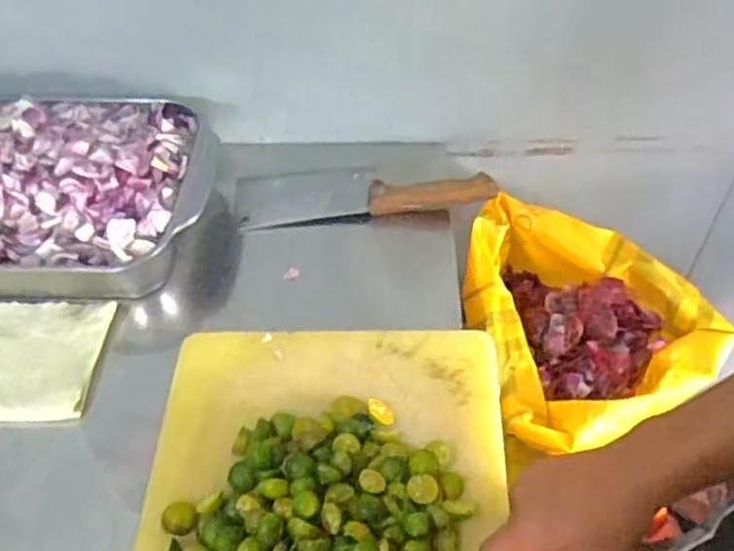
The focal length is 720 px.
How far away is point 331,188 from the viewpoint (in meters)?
0.843

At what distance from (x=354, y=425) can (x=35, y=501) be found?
0.914 feet

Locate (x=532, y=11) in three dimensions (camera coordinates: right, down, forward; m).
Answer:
(0.167, -0.266, 0.723)

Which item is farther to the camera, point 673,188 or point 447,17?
point 673,188

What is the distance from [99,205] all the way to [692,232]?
0.835m

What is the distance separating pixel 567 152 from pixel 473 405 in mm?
445

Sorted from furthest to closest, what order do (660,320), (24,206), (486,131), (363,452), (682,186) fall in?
(682,186), (486,131), (660,320), (24,206), (363,452)

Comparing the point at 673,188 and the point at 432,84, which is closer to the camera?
the point at 432,84

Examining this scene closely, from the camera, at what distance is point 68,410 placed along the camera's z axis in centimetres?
67.1

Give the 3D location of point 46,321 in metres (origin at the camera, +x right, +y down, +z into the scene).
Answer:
(-0.320, 0.046, 0.732)

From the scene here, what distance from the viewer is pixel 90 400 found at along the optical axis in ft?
2.293

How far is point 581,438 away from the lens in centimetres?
70.7

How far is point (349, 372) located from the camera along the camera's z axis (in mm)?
681

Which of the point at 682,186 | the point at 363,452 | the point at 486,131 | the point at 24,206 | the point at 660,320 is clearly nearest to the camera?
the point at 363,452

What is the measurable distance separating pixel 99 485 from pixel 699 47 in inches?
30.83

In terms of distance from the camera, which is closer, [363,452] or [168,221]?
[363,452]

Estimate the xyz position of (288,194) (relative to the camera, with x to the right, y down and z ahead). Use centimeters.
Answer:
(-9.2, -9.5, 85.0)

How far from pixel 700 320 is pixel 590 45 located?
332 millimetres

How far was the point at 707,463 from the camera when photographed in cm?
45.9

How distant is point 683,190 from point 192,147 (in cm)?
68.0

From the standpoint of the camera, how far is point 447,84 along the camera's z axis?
0.832 metres

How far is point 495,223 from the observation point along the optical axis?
89.1cm

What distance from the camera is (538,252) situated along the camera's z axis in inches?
34.72
